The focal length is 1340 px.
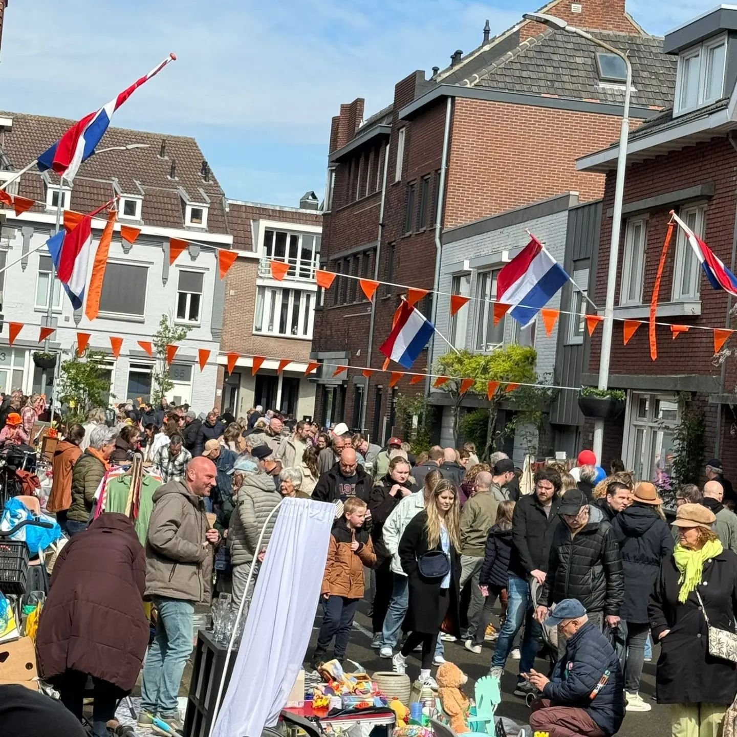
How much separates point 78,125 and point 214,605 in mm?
9773

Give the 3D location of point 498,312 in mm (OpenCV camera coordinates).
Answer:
(2008, -864, 20688)

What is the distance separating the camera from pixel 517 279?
2066cm

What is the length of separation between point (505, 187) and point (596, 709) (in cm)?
2779

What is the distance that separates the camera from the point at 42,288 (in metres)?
55.3

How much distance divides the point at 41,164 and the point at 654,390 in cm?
1048

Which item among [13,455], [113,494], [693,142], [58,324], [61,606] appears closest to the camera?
[61,606]

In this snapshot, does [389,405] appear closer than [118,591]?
No

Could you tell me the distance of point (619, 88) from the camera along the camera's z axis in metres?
34.8

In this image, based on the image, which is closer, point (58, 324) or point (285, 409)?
point (58, 324)

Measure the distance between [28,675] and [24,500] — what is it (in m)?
4.17

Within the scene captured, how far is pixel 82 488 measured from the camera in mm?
12969

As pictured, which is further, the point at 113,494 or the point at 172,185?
the point at 172,185

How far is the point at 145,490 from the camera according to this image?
10562 millimetres

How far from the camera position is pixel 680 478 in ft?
65.8

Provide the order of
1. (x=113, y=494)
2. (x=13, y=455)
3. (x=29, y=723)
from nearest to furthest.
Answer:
1. (x=29, y=723)
2. (x=113, y=494)
3. (x=13, y=455)

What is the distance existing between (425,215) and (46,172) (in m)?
24.5

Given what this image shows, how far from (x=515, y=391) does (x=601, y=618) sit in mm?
17119

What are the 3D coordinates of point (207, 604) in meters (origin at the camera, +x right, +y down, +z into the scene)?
(-1.68, 2.47, 14.04)

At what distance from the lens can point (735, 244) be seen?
64.0 ft

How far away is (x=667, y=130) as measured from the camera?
68.9 feet

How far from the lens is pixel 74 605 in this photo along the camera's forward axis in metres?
7.34

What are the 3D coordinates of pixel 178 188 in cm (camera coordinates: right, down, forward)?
(-848, -802, 5981)
